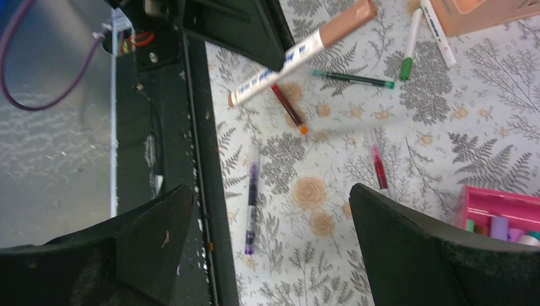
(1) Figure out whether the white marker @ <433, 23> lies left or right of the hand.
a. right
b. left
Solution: a.
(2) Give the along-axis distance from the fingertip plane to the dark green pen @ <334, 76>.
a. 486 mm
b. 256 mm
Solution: b.
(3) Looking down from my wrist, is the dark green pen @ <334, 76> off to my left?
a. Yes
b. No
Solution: b.
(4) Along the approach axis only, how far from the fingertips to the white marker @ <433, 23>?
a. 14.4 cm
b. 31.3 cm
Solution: b.
